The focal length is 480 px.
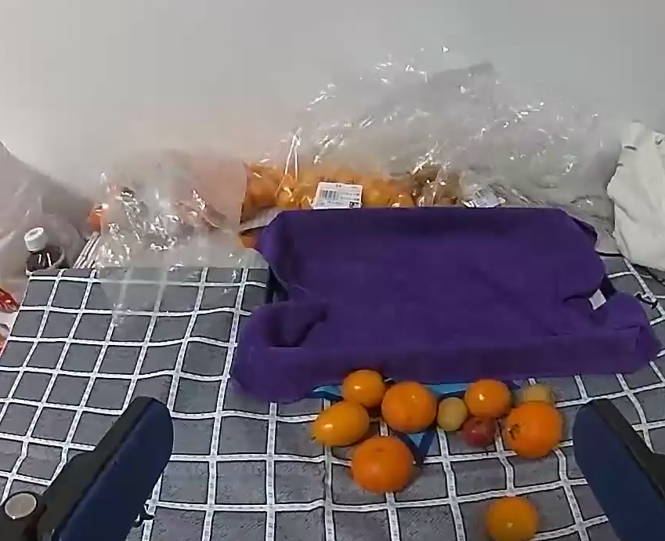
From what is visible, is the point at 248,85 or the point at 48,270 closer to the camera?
the point at 48,270

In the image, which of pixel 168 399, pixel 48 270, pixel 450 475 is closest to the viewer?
pixel 450 475

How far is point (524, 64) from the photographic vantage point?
0.586 m

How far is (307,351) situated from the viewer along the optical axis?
364 mm

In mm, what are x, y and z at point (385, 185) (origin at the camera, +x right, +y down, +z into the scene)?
(66, -106, 593)

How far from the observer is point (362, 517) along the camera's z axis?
286mm

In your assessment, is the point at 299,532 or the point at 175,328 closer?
the point at 299,532

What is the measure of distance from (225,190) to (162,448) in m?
0.459

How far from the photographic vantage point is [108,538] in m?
0.073

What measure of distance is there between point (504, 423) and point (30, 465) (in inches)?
14.92

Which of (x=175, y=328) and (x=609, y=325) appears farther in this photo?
(x=175, y=328)

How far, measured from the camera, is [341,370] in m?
0.369

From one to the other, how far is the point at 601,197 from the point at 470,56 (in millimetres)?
266

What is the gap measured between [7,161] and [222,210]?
1.072 feet

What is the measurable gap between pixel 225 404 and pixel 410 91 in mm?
446

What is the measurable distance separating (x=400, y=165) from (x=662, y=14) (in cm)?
48.1

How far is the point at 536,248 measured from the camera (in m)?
0.506

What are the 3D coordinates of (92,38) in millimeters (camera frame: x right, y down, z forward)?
(-341, -316, 552)

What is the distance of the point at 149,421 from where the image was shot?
0.097m

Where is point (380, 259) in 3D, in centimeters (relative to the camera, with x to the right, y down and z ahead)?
(5.0, -1.1, 50.7)

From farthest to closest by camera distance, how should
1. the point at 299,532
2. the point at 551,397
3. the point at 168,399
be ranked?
1. the point at 168,399
2. the point at 551,397
3. the point at 299,532

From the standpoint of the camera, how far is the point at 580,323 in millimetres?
412

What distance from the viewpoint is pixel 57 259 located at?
0.549 meters
